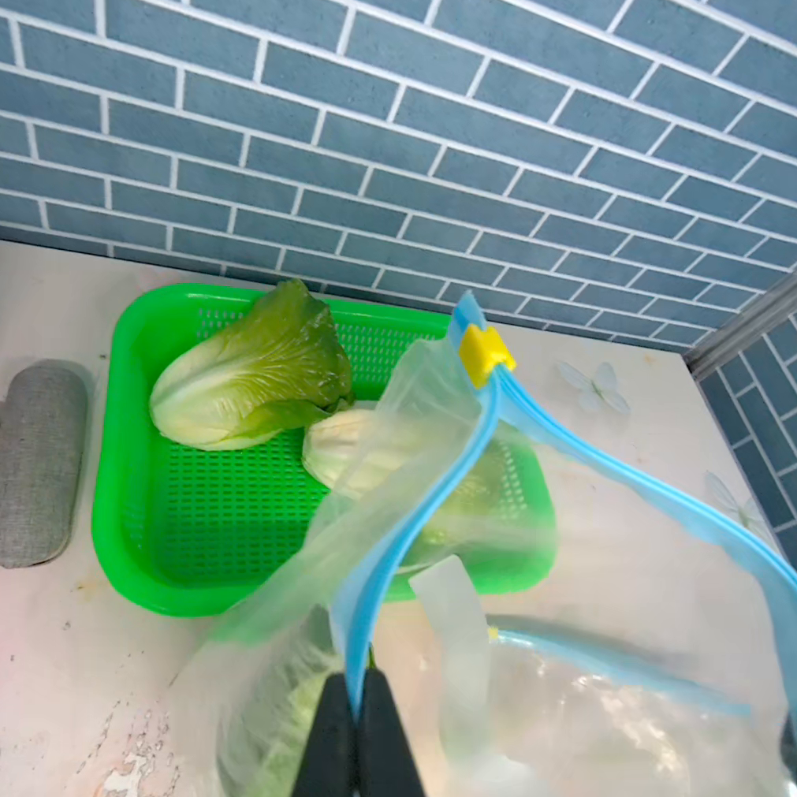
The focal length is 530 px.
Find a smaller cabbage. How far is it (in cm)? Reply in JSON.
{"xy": [264, 378], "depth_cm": 43.5}
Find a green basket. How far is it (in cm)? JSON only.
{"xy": [201, 519], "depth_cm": 46.3}
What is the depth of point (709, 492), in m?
0.718
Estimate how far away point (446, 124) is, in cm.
50.4
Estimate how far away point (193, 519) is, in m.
0.461
